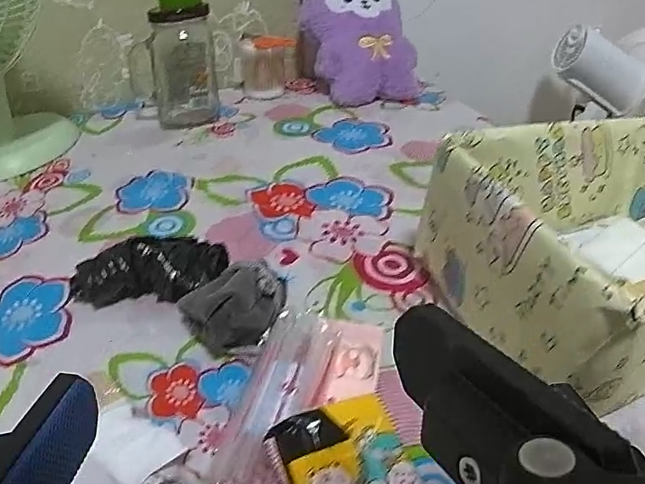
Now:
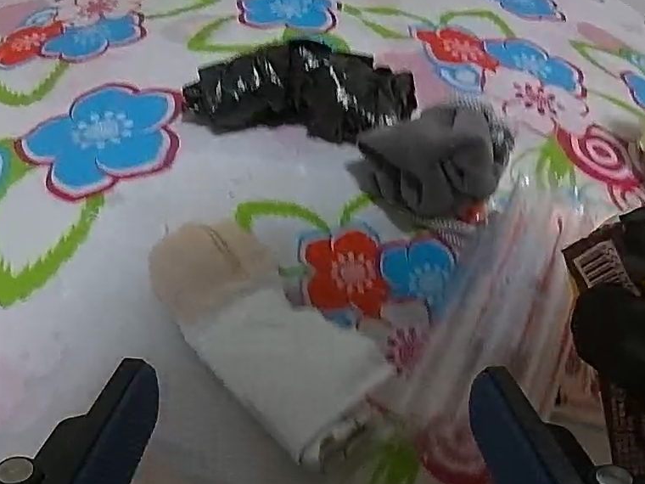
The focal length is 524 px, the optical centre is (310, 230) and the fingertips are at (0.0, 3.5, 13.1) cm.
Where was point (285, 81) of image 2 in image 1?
[131, 267]
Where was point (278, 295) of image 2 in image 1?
[126, 412]
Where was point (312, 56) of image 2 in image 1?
[147, 246]
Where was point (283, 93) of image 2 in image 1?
[132, 275]
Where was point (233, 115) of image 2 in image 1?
[105, 295]
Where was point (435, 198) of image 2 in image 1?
[220, 336]
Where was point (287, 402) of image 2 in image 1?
[134, 473]
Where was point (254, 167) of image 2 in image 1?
[121, 329]
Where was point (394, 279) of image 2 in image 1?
[207, 393]
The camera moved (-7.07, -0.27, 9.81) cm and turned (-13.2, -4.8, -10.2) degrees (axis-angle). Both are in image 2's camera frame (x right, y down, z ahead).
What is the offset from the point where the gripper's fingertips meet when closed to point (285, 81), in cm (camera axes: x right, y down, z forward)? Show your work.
In image 1: (131, 267)
Lens distortion: too large to triangulate
Estimated depth: about 22.0 cm
Right of the camera: about -1.1 cm
Down from the camera: about -6.4 cm
Offset = (right, down, depth) - fingertips = (-1.1, -6.4, 22.0) - (0.0, 3.5, 13.1) = (-1.1, -9.9, 8.9) cm
Would the fingertips close on that exact spot? no
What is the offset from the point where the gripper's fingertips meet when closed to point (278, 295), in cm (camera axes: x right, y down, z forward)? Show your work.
In image 1: (126, 412)
Lens distortion: too large to triangulate
Estimated depth: about 15.9 cm
Right of the camera = (x - centre x) * depth / focal length = (278 - 310) * 15.9 / 524 = -1.0 cm
Down from the camera = (y - centre y) * depth / focal length = (295 - 230) * 15.9 / 524 = 2.0 cm
Offset = (right, down, depth) - fingertips = (-1.0, 2.0, 15.9) - (0.0, 3.5, 13.1) = (-1.0, -1.5, 2.8) cm
Would the fingertips close on that exact spot? no
